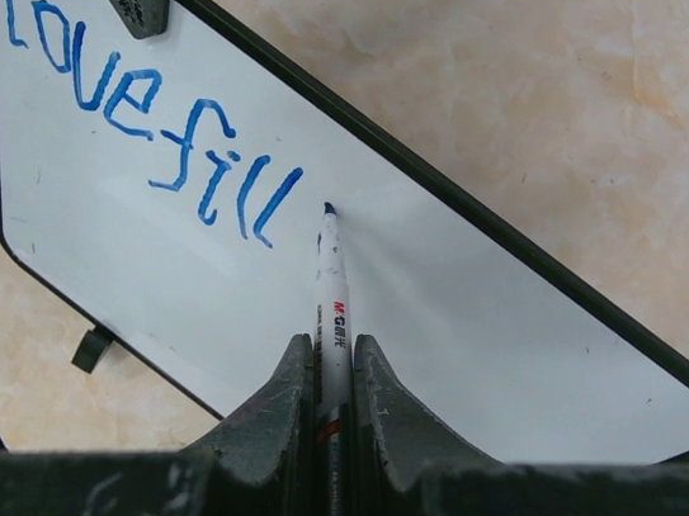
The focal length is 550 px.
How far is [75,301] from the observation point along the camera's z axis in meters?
0.311

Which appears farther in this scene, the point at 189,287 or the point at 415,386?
the point at 189,287

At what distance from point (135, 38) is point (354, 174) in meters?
0.086

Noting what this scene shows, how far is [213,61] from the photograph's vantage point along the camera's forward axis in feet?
0.568

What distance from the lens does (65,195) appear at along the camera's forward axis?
255 millimetres

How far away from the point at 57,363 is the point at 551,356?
291 mm

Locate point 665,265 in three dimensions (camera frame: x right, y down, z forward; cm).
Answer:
(20.4, 0.5, 34.2)

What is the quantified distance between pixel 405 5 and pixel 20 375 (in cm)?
32.8

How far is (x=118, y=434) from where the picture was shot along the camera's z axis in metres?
0.335

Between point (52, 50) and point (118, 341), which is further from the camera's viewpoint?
point (118, 341)

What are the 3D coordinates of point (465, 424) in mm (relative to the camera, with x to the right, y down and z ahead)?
(48, 66, 216)

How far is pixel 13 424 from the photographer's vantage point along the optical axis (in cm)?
33.4

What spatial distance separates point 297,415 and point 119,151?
0.168m

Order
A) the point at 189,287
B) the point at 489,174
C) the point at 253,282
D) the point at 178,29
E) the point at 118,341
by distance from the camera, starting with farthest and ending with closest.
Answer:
the point at 489,174, the point at 118,341, the point at 189,287, the point at 253,282, the point at 178,29

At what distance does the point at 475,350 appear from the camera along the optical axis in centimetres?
19.2

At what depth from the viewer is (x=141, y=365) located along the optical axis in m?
0.335

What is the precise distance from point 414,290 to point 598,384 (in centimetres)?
6.7

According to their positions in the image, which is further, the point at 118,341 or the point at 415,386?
the point at 118,341

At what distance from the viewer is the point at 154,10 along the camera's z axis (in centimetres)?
16.6

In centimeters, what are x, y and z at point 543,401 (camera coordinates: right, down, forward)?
(7.0, 5.1, 19.1)

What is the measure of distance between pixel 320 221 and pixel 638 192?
0.815ft

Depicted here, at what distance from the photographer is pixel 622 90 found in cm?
34.4

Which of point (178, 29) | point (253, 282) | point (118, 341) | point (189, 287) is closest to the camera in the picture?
point (178, 29)
